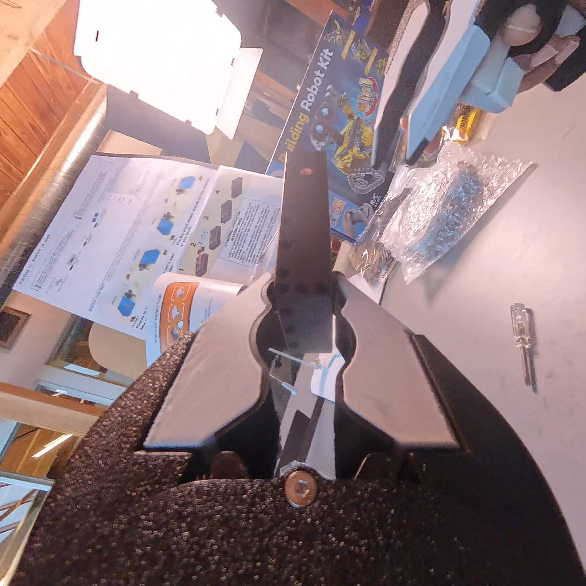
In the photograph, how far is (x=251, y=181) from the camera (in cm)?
45.0

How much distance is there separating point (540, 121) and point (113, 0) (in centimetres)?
58.9

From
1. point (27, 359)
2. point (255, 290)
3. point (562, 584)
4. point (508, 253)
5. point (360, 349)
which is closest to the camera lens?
point (562, 584)

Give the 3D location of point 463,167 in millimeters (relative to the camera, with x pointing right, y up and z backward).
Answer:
(177, 129, -295)

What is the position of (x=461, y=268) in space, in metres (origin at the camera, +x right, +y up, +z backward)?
(0.173, 0.024, -0.285)

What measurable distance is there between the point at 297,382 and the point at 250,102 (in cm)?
64.5

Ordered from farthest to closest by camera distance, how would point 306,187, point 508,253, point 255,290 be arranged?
point 508,253
point 306,187
point 255,290

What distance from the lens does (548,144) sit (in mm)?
245

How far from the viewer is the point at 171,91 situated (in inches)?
23.14

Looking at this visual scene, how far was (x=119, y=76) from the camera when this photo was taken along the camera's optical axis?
0.512 meters

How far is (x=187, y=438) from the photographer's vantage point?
64mm

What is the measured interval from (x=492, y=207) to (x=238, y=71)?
0.619 metres

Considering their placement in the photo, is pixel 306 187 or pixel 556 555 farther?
pixel 306 187

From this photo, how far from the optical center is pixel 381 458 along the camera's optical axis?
0.057m

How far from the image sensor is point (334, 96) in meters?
0.522

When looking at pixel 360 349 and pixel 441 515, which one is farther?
pixel 360 349

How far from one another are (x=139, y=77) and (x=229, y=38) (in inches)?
8.59

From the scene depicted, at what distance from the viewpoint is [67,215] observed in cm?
54.8

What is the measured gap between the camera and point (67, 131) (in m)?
3.615

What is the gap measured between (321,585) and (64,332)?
4.278m

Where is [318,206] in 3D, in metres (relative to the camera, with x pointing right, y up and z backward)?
(0.013, 0.042, -0.143)

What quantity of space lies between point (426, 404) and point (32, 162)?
4758 mm

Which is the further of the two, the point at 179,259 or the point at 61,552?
the point at 179,259
